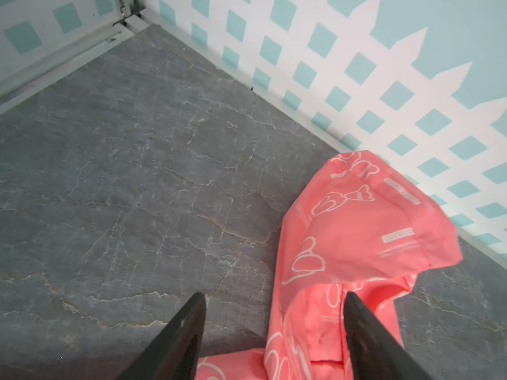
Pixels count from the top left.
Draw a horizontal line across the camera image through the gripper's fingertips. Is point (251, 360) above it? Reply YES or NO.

NO.

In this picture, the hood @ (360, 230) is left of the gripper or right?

Right.

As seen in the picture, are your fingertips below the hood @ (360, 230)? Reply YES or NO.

YES.

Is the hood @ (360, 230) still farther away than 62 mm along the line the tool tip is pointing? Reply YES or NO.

YES.

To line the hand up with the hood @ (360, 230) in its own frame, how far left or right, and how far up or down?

Right: 73 mm; down: 22 mm.

